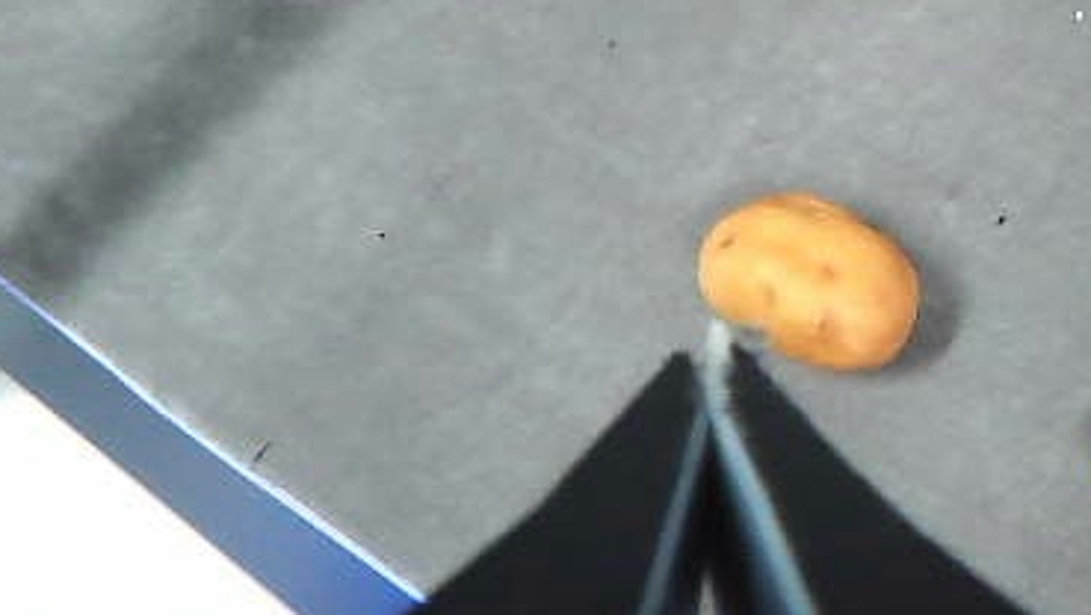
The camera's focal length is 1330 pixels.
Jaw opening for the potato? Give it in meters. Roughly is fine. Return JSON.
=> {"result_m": 0.06}
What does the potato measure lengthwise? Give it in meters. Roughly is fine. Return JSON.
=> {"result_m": 0.09}
